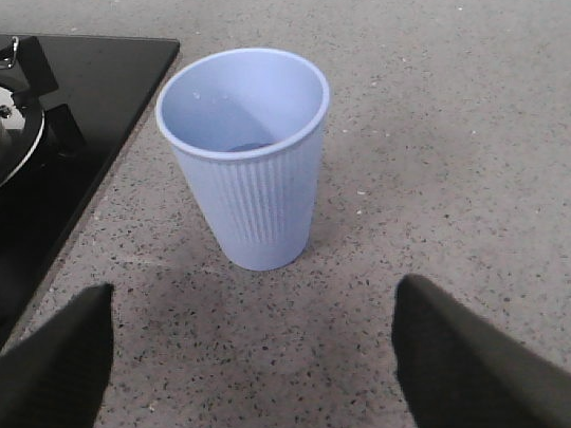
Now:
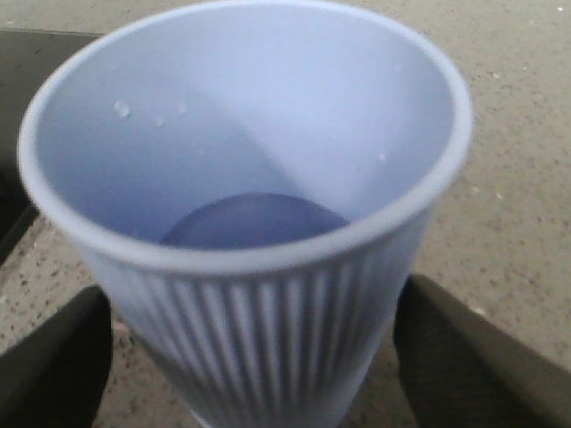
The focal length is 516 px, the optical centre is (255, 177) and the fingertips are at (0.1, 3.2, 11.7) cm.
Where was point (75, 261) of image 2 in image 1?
[143, 178]
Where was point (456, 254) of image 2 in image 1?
[356, 166]
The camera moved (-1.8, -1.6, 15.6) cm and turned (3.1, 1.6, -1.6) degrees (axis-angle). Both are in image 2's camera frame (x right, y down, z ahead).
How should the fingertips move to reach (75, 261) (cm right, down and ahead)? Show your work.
Same point in image 1: (143, 178)
Lens distortion: small
With the camera's turn undone = (143, 178) rotated by (-3.1, -1.6, 1.6) degrees = (127, 203)
Shift in y = 203 - 261 = -58 px
Pixels from centre = 203 - 177 = 26 px
Depth = (focal length * move down - pixels from centre * move ahead) / shift = (516 * (-1.6) - 26 * 15.6) / (-58) = (-825.6 - 405.6) / (-58) = -1231.2 / (-58) = 21.2 cm
Right of the camera = (x - centre x) * depth / focal length = (75 - 255) * 21.2 / 516 = -7.4 cm
Down from the camera = (y - centre y) * depth / focal length = (261 - 177) * 21.2 / 516 = 3.5 cm
From the fingertips = (right, down, depth) - fingertips = (-7.4, 3.5, 21.2) - (0.1, 3.2, 11.7) = (-7.5, 0.3, 9.5) cm
Would closing now pinch that exact spot? no
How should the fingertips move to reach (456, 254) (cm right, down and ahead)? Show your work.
Same point in image 1: (356, 166)
Lens distortion: small
With the camera's turn undone = (356, 166) rotated by (-3.1, -1.6, 1.6) degrees = (341, 197)
Shift in x = 341 - 456 = -115 px
Pixels from centre = 341 - 255 = 86 px
Depth = (focal length * move right - pixels from centre * move ahead) / shift = (516 * (-1.8) - 86 * 15.6) / (-115) = (-928.8 - 1341.6) / (-115) = -2270.4 / (-115) = 19.7 cm
Right of the camera = (x - centre x) * depth / focal length = (456 - 255) * 19.7 / 516 = 7.7 cm
Down from the camera = (y - centre y) * depth / focal length = (254 - 177) * 19.7 / 516 = 2.9 cm
From the fingertips = (right, down, depth) - fingertips = (7.7, 2.9, 19.7) - (0.1, 3.2, 11.7) = (7.6, -0.3, 8.0) cm
Would closing now pinch that exact spot? no
